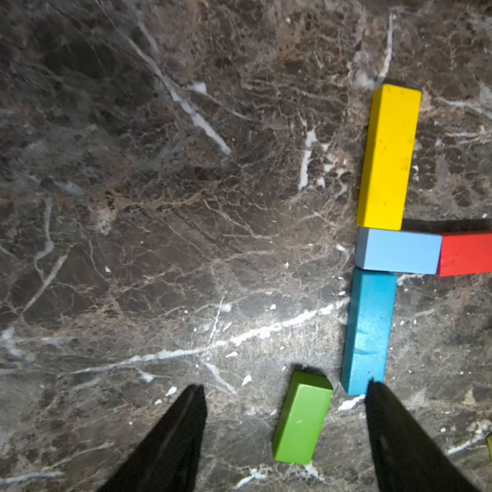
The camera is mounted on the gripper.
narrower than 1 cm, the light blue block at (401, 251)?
No.
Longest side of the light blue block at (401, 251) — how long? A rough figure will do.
Roughly 6 cm.
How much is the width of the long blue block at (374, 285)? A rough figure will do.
Roughly 3 cm.
